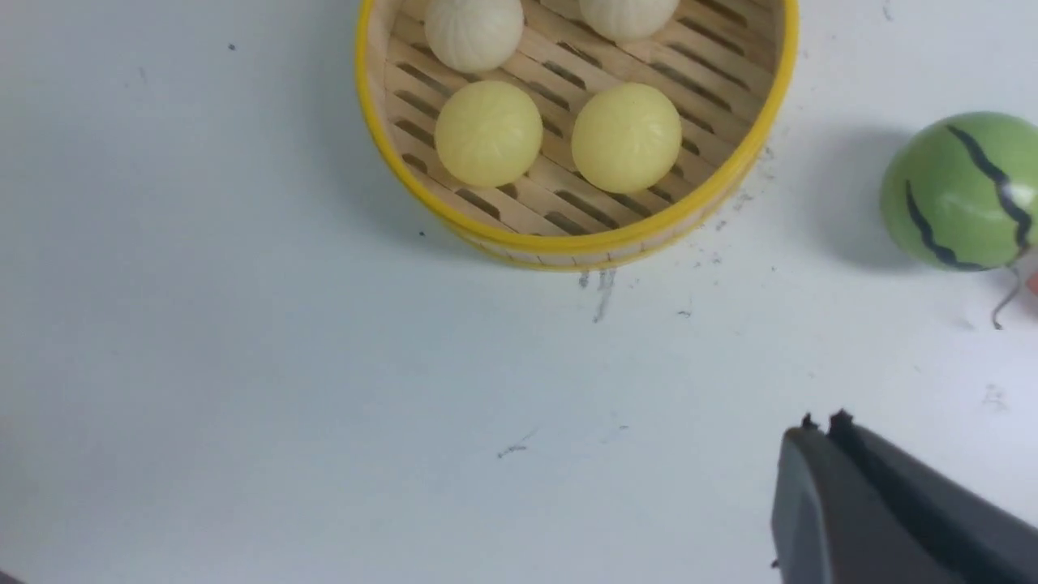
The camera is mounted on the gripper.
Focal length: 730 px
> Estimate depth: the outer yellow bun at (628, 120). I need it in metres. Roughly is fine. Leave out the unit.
0.37
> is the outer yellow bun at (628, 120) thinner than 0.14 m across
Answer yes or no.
yes
